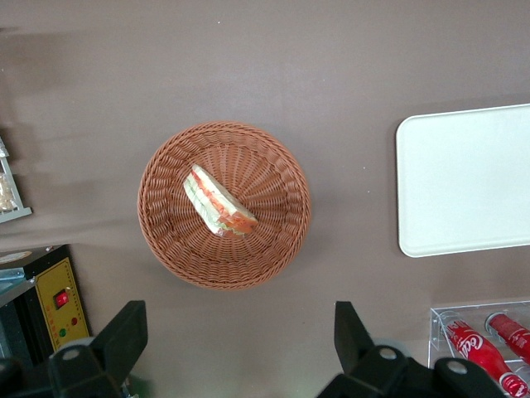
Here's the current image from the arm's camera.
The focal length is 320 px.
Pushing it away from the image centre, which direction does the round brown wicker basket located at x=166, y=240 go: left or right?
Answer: left
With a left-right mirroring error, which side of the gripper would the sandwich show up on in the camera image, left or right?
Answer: right
